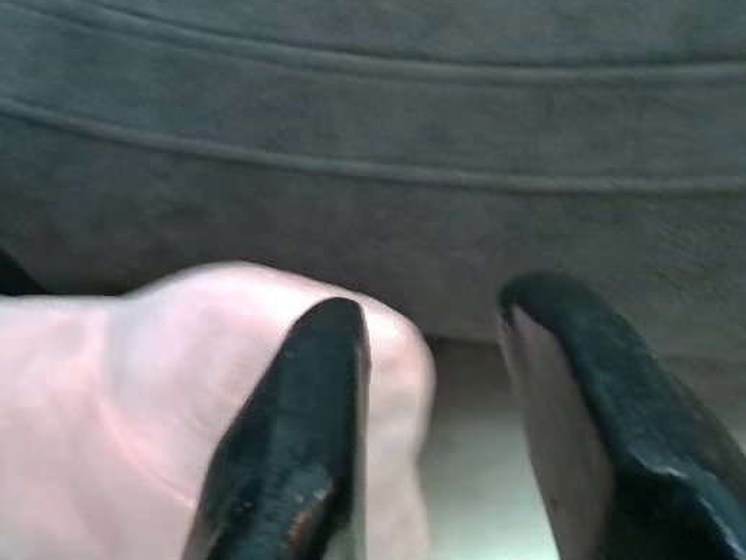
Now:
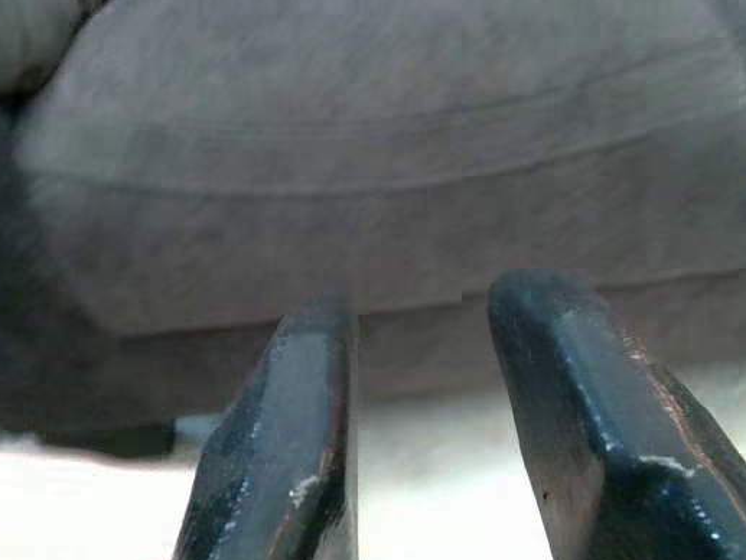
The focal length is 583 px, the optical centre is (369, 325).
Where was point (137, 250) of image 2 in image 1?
[72, 219]
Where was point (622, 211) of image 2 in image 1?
out of view
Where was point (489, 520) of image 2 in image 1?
out of view
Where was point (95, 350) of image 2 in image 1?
hidden
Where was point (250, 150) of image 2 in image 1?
[256, 80]
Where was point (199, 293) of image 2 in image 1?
hidden
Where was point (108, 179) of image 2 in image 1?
[7, 102]
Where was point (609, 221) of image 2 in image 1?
out of view
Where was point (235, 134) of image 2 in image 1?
[231, 45]
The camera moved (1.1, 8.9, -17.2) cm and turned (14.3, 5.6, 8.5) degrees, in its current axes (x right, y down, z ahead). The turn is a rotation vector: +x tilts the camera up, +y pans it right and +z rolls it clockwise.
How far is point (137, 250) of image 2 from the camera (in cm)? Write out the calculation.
In image 1: (72, 219)
Lens distortion: small
With the camera's turn undone = (72, 219) rotated by (-14.3, -5.6, -8.5) degrees = (-4, 415)
Shift in y = 415 - 250 = 165 px
Pixels from centre = 415 - 325 = 90 px
Depth = (focal length * move down - pixels from centre * move ahead) / shift = (583 * 8.9 - 90 * (-17.2)) / 165 = (5188.7 - (-1548)) / 165 = 6736.7 / 165 = 40.8 cm
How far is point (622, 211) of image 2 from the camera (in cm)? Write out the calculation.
In image 1: out of view, so can't triangulate
Depth ~ 41.8 cm
